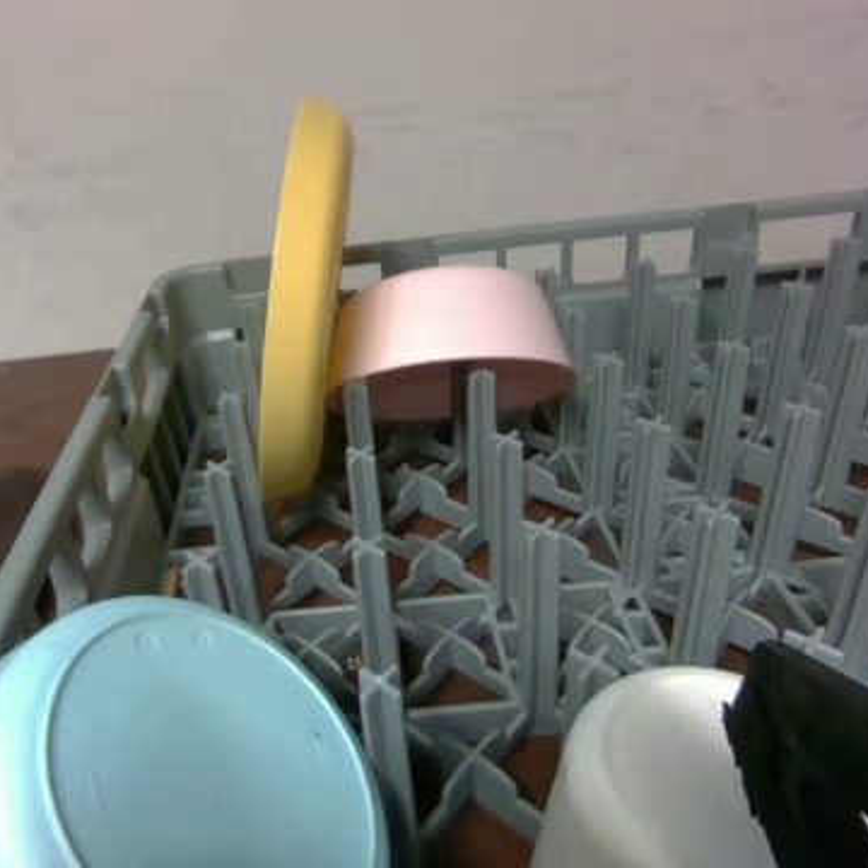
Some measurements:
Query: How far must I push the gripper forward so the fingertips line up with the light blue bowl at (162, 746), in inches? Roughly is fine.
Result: About 2 in.
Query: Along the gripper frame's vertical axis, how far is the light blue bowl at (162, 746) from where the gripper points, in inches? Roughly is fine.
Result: 2 in down.
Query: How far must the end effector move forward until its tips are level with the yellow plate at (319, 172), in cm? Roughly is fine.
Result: About 22 cm.
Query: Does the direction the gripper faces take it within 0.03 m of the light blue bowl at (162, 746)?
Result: No.
